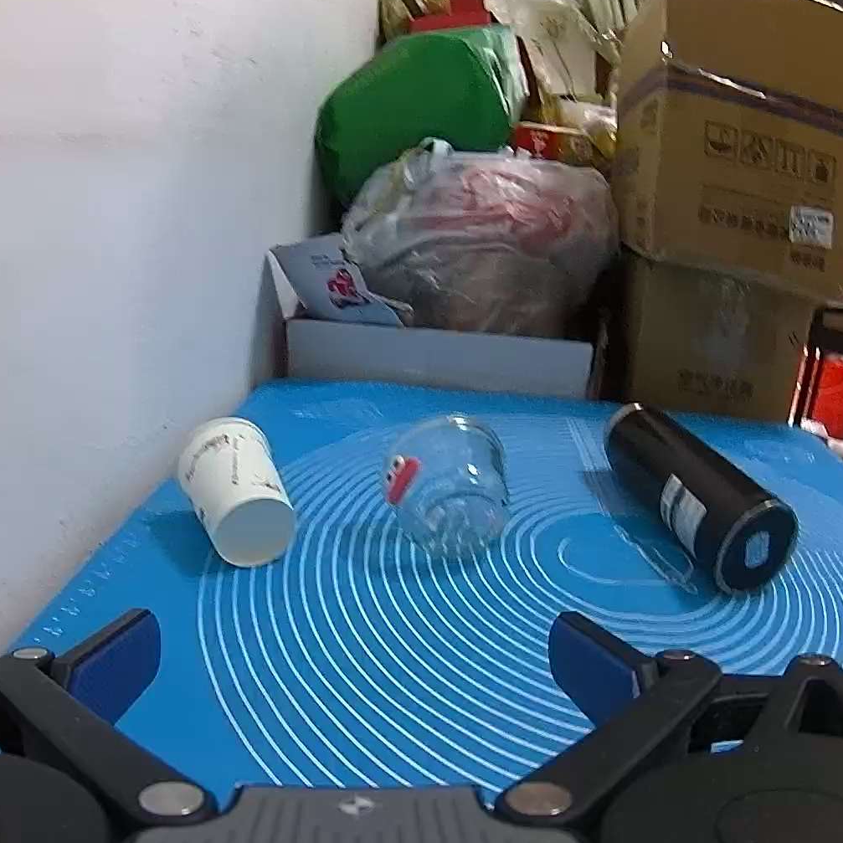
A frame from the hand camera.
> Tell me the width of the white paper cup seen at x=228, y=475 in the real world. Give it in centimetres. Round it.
about 6 centimetres
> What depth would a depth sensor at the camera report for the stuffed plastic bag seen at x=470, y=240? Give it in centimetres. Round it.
about 72 centimetres
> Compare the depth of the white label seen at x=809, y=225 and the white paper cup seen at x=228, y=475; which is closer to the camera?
the white paper cup
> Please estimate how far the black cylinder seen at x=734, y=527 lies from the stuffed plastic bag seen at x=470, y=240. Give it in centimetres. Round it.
about 51 centimetres
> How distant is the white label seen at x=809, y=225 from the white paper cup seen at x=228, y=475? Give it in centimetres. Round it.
about 66 centimetres
